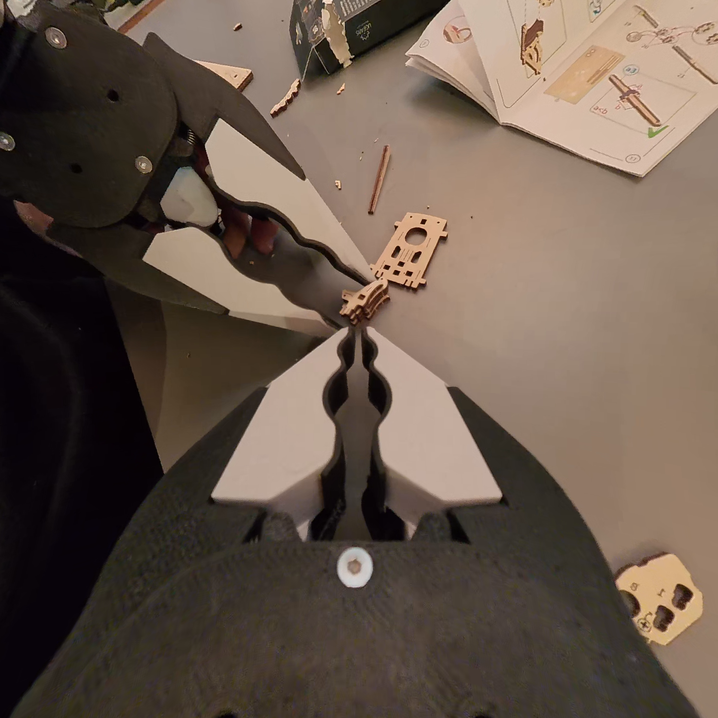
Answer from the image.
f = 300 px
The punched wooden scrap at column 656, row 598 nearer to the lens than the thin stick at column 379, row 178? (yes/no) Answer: yes
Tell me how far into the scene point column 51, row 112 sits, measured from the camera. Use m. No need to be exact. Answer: Point column 51, row 112 appears at a camera distance of 0.11 metres.
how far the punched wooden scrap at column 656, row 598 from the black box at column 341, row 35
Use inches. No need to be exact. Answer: A string stretched from the punched wooden scrap at column 656, row 598 to the black box at column 341, row 35 would measure 15 inches.
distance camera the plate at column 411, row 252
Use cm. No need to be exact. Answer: The camera is separated from the plate at column 411, row 252 by 18 centimetres.
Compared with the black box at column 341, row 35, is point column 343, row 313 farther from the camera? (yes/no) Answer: no
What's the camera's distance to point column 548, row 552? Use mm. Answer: Point column 548, row 552 sits 55 millimetres from the camera.
